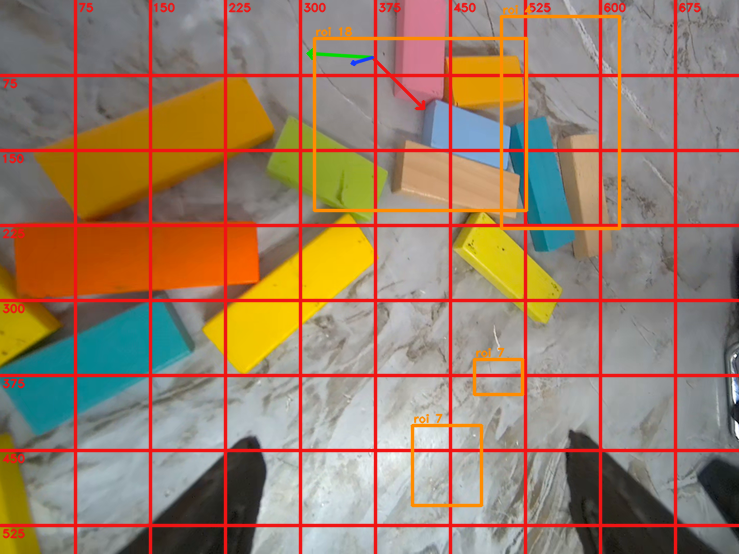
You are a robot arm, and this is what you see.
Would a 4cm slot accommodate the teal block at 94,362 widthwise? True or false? True
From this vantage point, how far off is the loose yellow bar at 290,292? 18.3cm
